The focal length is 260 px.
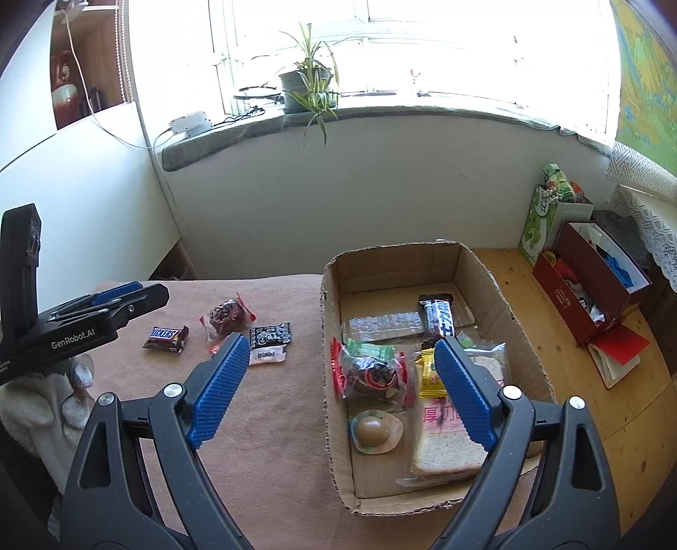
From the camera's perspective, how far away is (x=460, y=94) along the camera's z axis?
1.06m

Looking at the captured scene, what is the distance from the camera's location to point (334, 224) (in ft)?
2.45

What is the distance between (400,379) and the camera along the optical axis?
21.4 cm

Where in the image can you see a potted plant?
(306, 86)

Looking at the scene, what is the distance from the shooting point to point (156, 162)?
63.1 centimetres

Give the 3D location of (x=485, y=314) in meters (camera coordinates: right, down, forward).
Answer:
(0.158, 0.051, 0.248)

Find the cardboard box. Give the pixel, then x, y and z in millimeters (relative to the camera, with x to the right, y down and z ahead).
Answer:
[482,273], at (156, 7, 254)

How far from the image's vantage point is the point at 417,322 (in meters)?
0.28

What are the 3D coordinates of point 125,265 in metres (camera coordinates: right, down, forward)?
(-0.610, -0.005, 0.558)

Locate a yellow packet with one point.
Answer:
[430, 374]

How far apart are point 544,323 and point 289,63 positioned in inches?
59.82

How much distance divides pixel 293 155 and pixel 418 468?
672mm

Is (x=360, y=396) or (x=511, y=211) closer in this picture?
(x=360, y=396)

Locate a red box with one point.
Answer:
[593,288]

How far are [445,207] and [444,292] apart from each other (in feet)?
1.52

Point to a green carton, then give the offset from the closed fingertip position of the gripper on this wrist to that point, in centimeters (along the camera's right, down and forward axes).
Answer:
(538, 224), offset (60.7, -16.9, 49.5)

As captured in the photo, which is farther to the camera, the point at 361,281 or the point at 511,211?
the point at 511,211

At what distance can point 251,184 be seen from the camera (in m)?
0.68

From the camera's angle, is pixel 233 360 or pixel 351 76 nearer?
pixel 233 360

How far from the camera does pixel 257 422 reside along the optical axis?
213mm

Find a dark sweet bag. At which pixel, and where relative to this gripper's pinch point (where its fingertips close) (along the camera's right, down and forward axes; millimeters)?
(370,374), offset (24, 51, 72)

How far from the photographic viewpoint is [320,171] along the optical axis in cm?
64.8

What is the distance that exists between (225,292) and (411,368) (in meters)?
0.29
